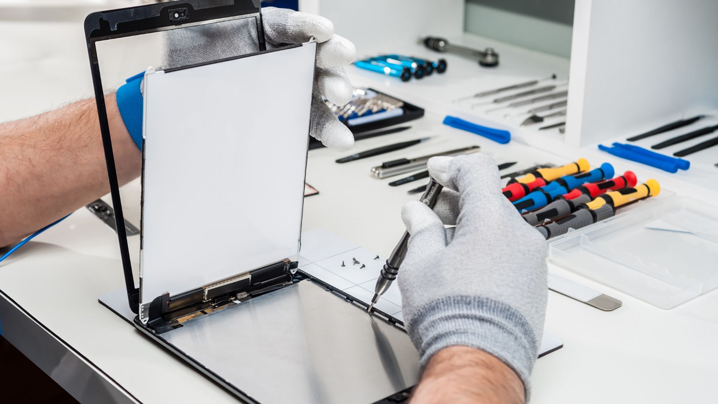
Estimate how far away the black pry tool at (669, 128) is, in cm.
118.5
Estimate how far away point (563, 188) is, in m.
0.968
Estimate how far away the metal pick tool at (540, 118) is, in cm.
122.9
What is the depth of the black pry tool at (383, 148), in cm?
115.8
